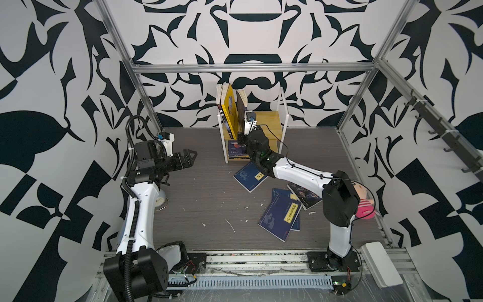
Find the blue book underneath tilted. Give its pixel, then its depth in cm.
(287, 194), 93.7 cm
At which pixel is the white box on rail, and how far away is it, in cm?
(377, 259), 72.1 cm
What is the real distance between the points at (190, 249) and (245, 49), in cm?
92.1
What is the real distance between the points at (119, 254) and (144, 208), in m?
0.10
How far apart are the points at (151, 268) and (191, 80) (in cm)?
88.8
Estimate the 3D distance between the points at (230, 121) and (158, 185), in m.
0.39
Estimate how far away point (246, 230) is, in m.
0.84
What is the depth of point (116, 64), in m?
0.89
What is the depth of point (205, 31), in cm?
84.7
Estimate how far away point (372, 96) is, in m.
1.00
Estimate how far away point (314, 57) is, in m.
0.94
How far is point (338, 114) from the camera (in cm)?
120.9
